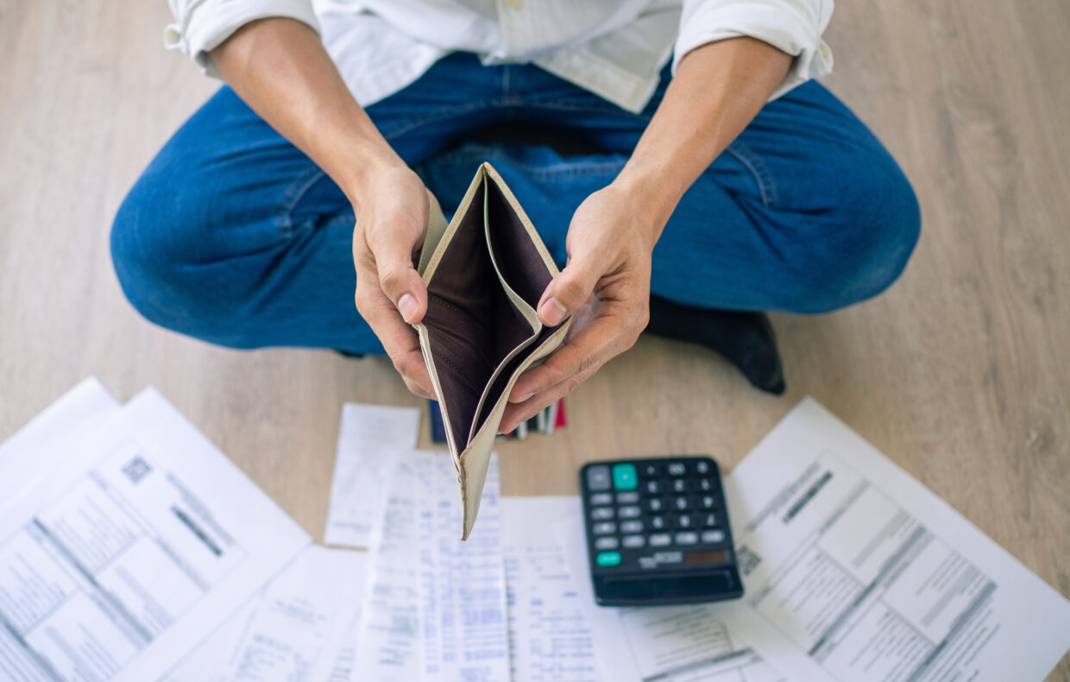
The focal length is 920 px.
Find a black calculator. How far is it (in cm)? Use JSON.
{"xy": [657, 532], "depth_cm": 72.4}
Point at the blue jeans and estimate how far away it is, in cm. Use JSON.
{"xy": [298, 227], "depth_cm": 68.5}
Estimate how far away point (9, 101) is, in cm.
91.1
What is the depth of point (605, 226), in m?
0.548
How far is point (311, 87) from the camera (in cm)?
62.4
